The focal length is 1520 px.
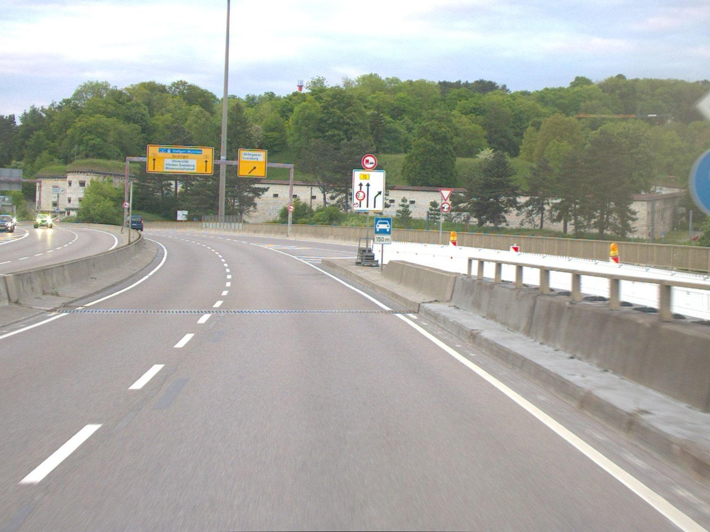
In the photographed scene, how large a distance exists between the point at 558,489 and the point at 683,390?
12.9ft

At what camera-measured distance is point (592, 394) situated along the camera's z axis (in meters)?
13.8

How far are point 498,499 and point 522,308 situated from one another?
1457 centimetres

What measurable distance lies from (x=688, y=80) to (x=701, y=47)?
278 mm

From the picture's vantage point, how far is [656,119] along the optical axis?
39.3ft

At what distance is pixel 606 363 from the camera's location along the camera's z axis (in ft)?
54.1

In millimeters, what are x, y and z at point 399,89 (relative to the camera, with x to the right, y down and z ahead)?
(1707, -6722, 58258)

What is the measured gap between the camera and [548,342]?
2043 cm

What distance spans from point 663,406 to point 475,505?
4.17 metres

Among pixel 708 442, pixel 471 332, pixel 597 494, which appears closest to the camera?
pixel 597 494

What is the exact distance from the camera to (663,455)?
10.9 meters

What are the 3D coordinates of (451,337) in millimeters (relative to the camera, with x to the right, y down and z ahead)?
(1536, 1124, 24156)

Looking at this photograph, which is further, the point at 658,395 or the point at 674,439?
the point at 658,395

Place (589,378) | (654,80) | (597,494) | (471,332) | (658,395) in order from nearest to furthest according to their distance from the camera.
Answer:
1. (597,494)
2. (654,80)
3. (658,395)
4. (589,378)
5. (471,332)

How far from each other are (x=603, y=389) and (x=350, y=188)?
44806 mm

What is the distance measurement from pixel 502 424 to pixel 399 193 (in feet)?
149

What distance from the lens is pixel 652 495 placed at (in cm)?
927

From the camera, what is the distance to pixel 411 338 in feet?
77.8

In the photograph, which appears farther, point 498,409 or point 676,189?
point 498,409

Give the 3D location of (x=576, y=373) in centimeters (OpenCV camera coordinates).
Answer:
(230, 111, 1581)

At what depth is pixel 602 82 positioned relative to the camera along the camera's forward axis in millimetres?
11988

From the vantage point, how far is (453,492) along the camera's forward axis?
9.33 metres

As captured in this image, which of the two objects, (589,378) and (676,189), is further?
(589,378)
